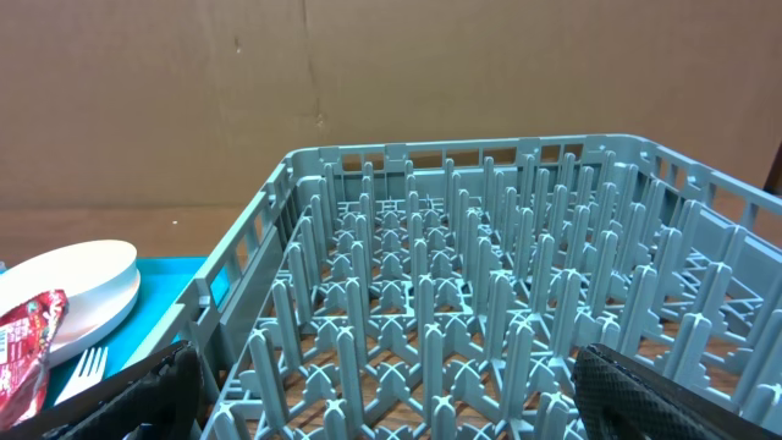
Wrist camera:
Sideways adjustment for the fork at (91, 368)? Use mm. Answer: Left by 249 millimeters
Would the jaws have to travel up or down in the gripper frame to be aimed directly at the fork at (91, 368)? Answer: Down
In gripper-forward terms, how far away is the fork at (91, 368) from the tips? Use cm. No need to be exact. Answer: Roughly 17 centimeters
